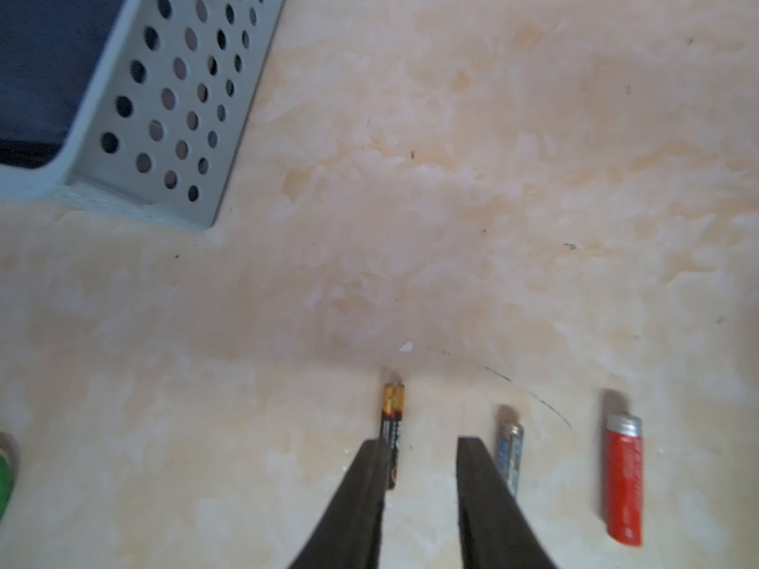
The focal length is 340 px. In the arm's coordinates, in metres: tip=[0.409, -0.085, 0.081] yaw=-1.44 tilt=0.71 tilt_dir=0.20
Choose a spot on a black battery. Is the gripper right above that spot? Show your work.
Black battery: at (392, 426)
Going straight down, the gripper lands at: (425, 412)
Gap right in the image ~ -0.016 m
Gap up in the image ~ -0.005 m
Image right, in the arm's axes = (cos(yaw), sin(yaw)) = (cos(-1.44), sin(-1.44)) = (0.130, -0.991)
Image up, in the arm's axes = (-sin(yaw), cos(yaw)) = (0.991, 0.130)
Move = gap right * image right + gap up * image up = -0.016 * (0.130, -0.991) + (-0.005) * (0.991, 0.130) = (-0.007, 0.015) m
New position = tip + move = (0.409, -0.085) + (-0.007, 0.015) = (0.402, -0.070) m
Length of the move = sqrt((-0.007)**2 + 0.015**2) = 0.017 m
Lined up (within 0.02 m)? 0.017 < 0.02, so yes
